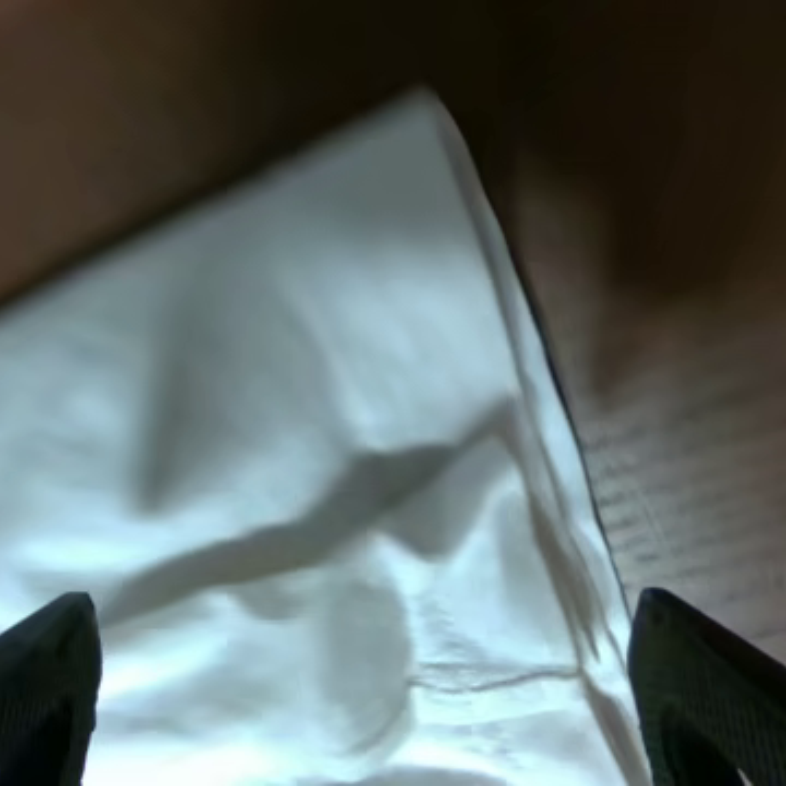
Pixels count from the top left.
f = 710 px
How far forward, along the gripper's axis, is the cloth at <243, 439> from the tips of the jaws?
~0.041 m
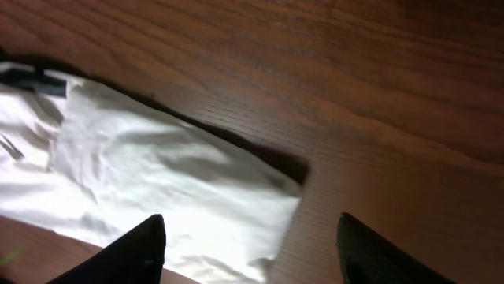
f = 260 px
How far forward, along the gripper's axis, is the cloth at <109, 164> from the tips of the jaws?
~0.149 m
